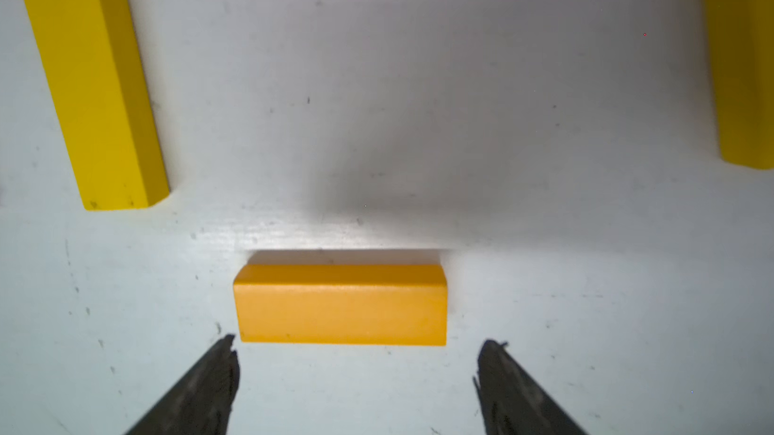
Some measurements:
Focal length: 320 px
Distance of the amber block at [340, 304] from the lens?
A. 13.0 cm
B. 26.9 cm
A
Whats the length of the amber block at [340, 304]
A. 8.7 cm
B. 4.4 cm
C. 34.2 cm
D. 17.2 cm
A
